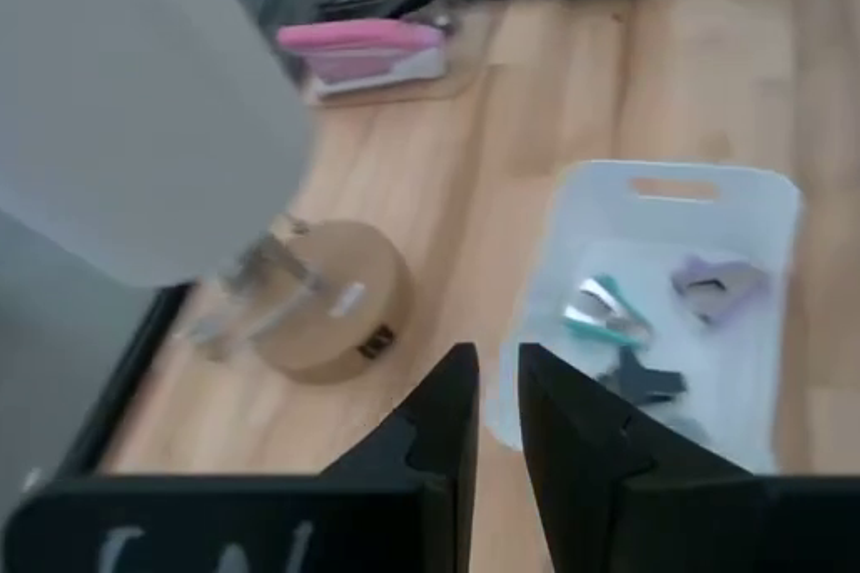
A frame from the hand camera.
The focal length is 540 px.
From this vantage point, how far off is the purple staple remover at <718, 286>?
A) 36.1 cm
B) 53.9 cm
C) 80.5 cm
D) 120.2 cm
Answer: A) 36.1 cm
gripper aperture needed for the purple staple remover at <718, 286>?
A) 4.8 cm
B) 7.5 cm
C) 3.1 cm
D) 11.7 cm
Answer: A) 4.8 cm
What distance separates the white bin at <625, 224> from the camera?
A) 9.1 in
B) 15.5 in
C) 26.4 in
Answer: B) 15.5 in
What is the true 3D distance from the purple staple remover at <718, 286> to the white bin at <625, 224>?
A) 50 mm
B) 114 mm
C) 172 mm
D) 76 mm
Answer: D) 76 mm
